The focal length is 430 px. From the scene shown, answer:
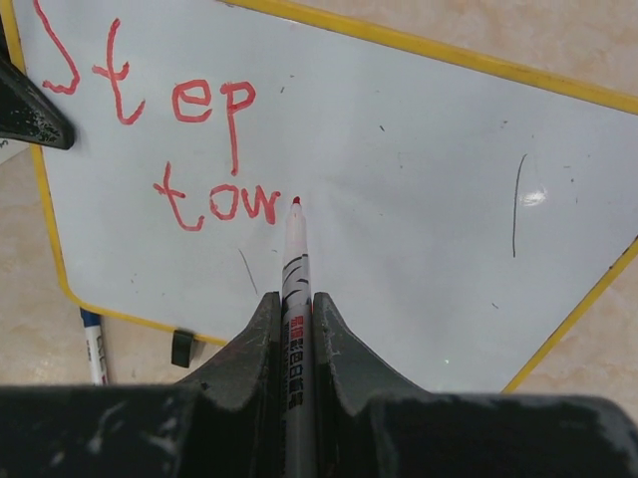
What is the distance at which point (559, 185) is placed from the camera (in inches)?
7.54

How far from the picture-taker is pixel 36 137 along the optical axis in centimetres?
20.0

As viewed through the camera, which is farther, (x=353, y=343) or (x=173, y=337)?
(x=173, y=337)

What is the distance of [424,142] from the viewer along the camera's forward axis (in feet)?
0.617

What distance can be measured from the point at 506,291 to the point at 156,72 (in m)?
0.202

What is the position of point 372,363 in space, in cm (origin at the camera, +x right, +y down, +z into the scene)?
(1.1, 2.5, 8.5)

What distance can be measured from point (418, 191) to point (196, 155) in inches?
4.20

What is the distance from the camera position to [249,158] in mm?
204

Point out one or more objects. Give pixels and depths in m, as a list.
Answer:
- red marker (295, 249): 0.160 m

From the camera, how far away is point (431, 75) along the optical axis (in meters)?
0.172

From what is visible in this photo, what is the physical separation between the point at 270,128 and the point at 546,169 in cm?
12.2

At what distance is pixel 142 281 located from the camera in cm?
26.4

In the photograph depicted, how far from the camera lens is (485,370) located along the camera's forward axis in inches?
10.57

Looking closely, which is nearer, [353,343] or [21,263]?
[353,343]

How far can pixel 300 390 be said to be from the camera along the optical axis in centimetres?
9.5

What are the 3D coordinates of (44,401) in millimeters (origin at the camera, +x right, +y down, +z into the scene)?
(-22, 13, 33)

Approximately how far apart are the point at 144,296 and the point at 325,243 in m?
0.127

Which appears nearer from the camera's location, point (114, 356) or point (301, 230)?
point (301, 230)
